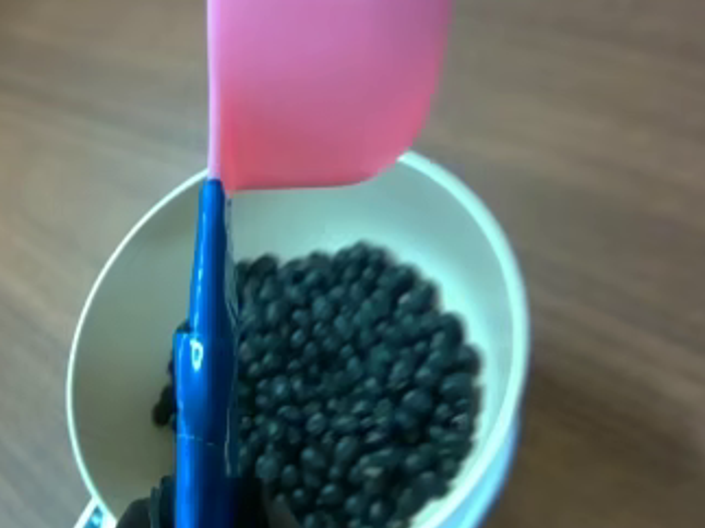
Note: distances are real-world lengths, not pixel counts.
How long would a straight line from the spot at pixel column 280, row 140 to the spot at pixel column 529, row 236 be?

~9.9 inches

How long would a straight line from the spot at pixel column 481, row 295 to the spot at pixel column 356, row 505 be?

~3.5 inches

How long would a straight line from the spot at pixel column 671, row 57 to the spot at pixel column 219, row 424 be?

~14.1 inches

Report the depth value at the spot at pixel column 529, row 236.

~13.9 inches

